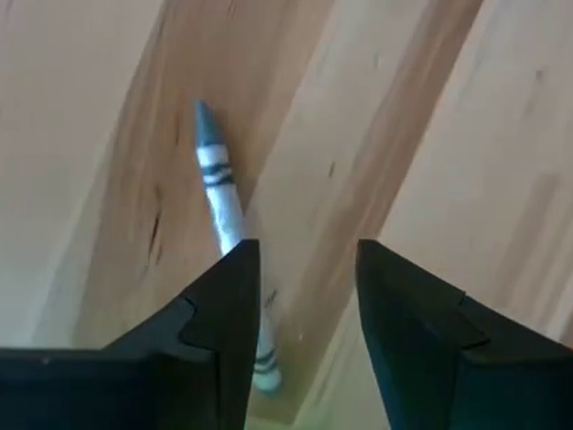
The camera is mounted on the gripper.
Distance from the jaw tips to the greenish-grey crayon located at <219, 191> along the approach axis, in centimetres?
2.6
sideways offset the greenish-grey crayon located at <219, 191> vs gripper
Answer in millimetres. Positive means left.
26
